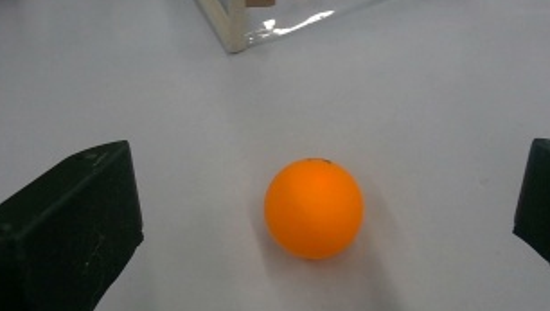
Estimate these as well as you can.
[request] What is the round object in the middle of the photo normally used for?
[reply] Playing ball games
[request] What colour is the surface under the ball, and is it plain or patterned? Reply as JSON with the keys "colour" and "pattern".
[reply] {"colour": "light grey", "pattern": "plain"}
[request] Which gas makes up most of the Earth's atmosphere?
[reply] Nitrogen
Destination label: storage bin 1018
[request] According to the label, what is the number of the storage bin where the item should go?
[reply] 1018
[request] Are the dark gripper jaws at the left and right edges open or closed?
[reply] Open
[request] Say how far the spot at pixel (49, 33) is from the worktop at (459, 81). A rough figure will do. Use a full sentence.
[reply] Between the spot at pixel (49, 33) and the worktop at (459, 81), the distance is 259 millimeters.
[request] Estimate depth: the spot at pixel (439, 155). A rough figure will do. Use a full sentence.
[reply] Measured from the camera, the spot at pixel (439, 155) is 187 millimeters away.
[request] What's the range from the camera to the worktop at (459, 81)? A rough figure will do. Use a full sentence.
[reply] The worktop at (459, 81) sits 212 millimeters from the camera.
